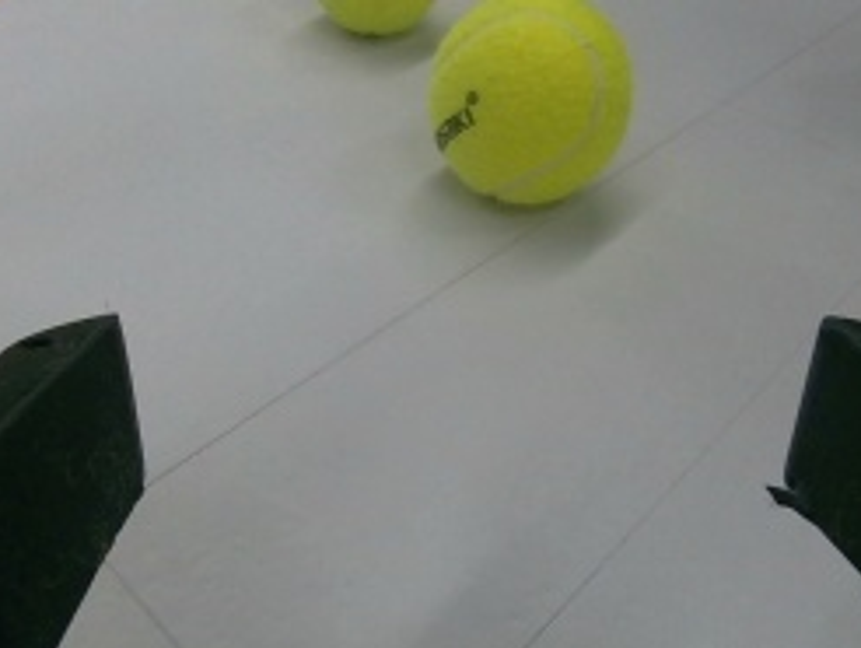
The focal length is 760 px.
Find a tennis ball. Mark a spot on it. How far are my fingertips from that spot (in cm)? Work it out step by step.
Where the fingertips would meet: at (449, 386), depth ~ 10.8 cm
Tennis ball: at (533, 71), depth ~ 22.1 cm
Ahead = object depth - fingertip depth = 22.1 - 10.8 = 11.3 cm
Right of the fingertips ~ 3.0 cm
Down from the fingertips ~ -9.7 cm
Total distance = sqrt(ahead**2 + right**2 + down**2) = sqrt(11.3**2 + 3.0**2 + (-9.7)**2) = 15.2 cm
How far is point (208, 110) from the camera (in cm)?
30.2
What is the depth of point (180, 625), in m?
0.159
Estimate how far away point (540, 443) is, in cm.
19.8
